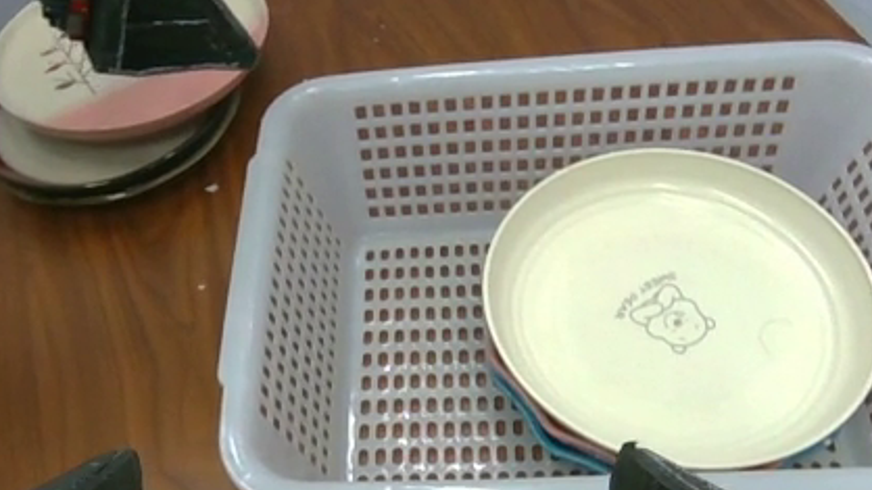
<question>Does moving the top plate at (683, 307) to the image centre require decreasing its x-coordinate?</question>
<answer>yes</answer>
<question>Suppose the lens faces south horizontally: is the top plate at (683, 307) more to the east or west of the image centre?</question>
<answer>west</answer>
